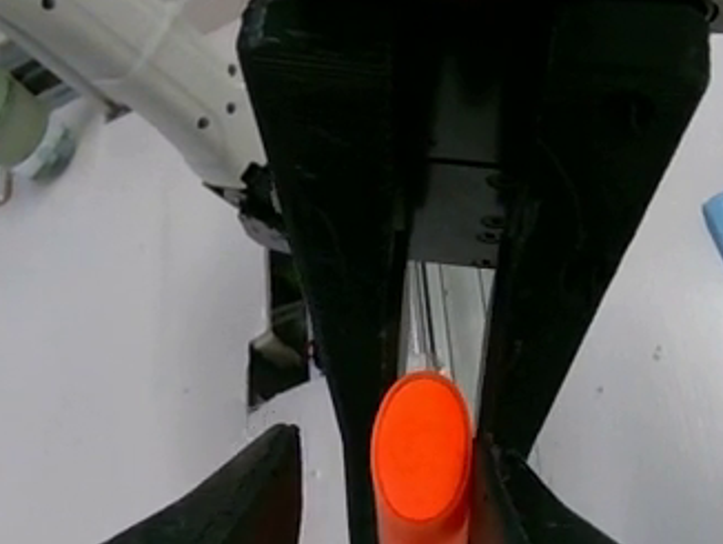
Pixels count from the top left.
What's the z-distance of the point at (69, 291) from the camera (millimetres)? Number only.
818
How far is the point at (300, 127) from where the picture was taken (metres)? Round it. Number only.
0.13
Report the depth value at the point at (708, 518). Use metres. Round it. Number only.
0.46
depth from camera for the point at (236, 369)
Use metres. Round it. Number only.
0.68
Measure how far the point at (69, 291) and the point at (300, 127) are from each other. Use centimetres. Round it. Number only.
73
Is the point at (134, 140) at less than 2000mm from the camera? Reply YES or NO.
YES
